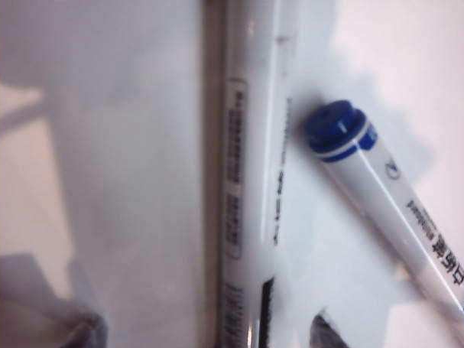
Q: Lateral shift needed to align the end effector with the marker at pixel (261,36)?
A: 0.012 meters right.
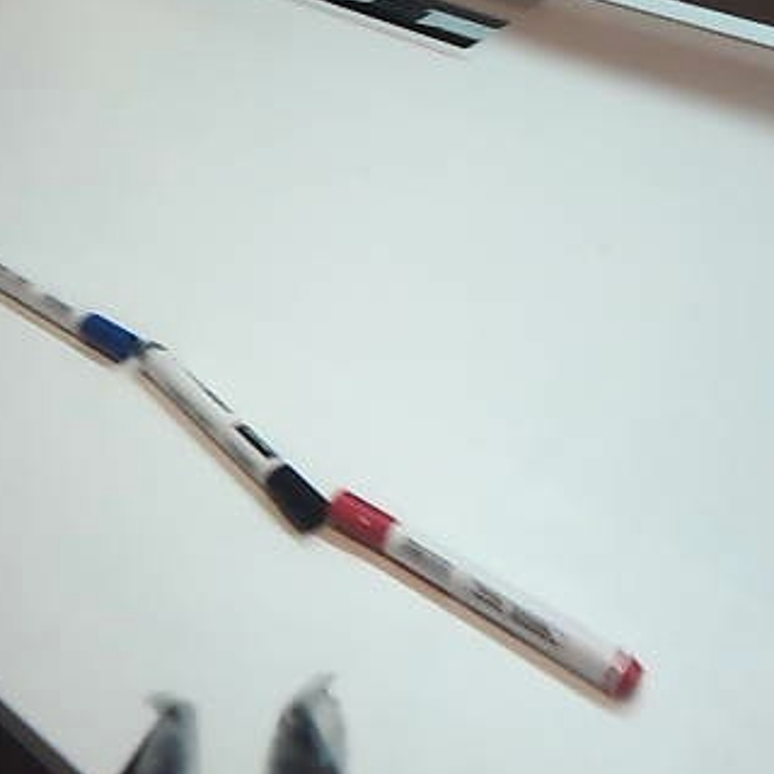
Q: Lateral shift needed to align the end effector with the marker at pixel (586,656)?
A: 0.095 meters right.
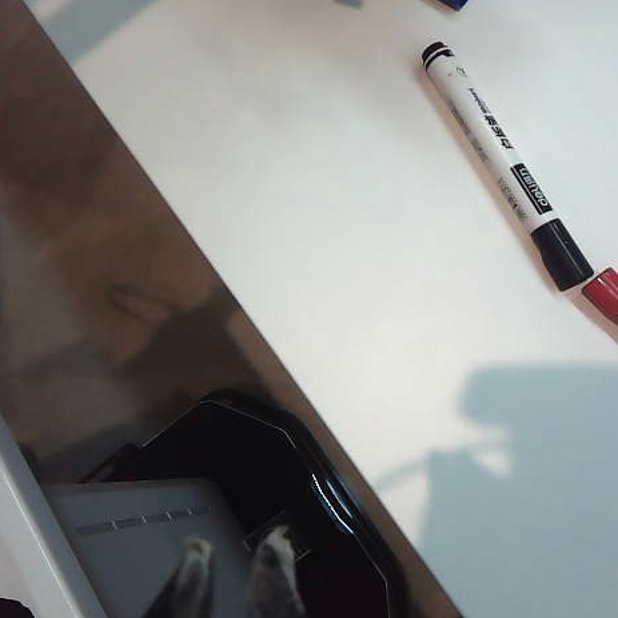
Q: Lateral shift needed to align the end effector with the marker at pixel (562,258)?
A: 0.131 meters right.
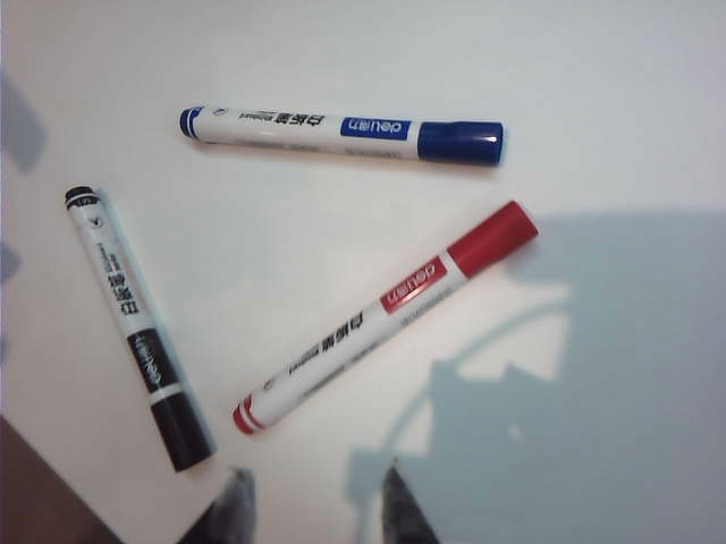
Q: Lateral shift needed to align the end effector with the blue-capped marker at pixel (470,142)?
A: 0.044 meters right.
